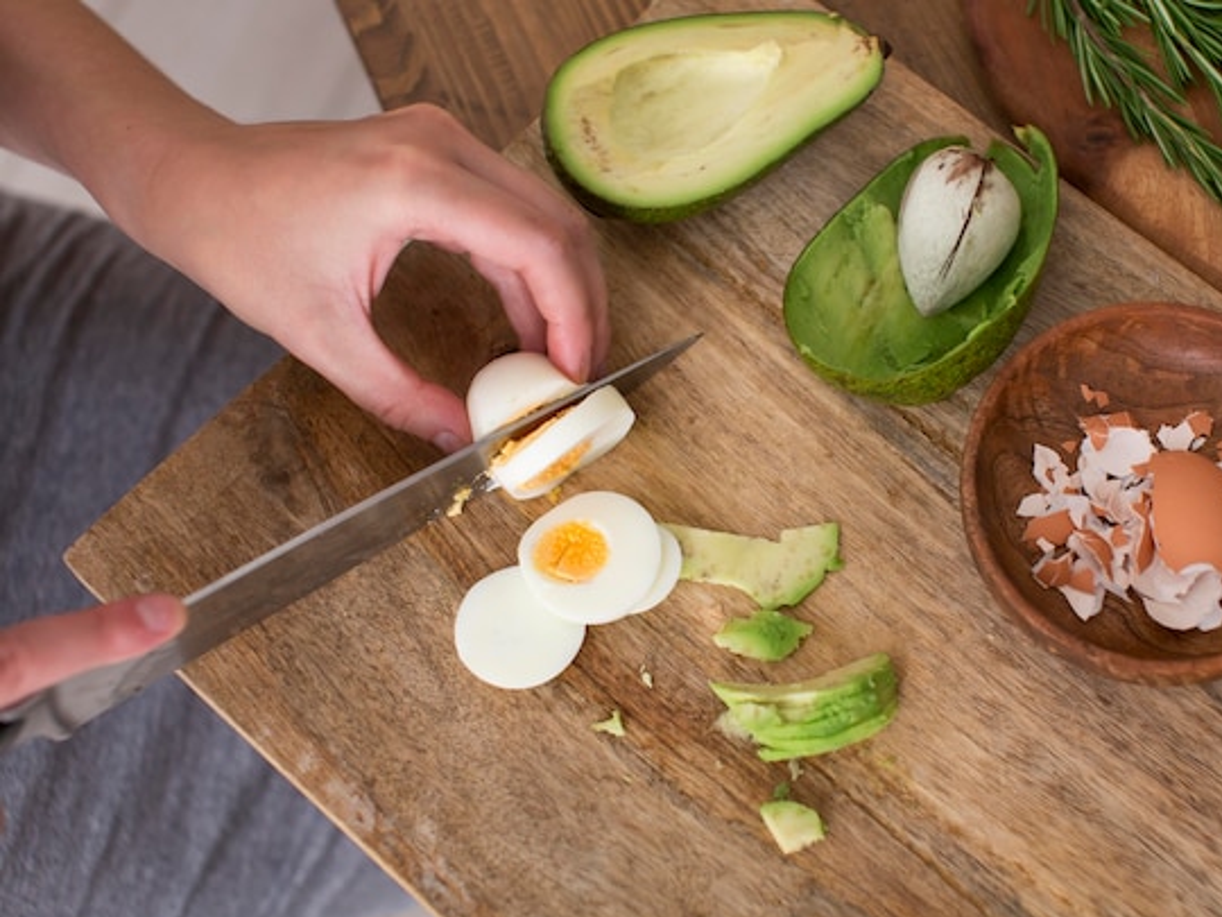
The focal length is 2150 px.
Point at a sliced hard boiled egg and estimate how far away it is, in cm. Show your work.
Location: (553, 435)
Edge pixels: (469, 392), (609, 449)
Span in pixels = sqrt((609 - 469)^2 + (449 - 392)^2) = 151 px
True span: about 4.6 cm
Distance from the camera = focal length * true span / span in pixels = 2150 * 4.6 / 151 = 65.5 cm
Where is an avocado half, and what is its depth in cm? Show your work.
Location: (700, 107)
Edge pixels: (546, 152), (881, 48)
Span in pixels = sqrt((881 - 546)^2 + (152 - 48)^2) = 351 px
True span: about 11.1 cm
Distance from the camera = focal length * true span / span in pixels = 2150 * 11.1 / 351 = 68.0 cm
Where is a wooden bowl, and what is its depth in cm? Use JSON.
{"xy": [1155, 395], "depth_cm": 67.4}
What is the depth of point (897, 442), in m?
0.689
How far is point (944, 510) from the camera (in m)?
0.683
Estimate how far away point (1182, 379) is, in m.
0.671
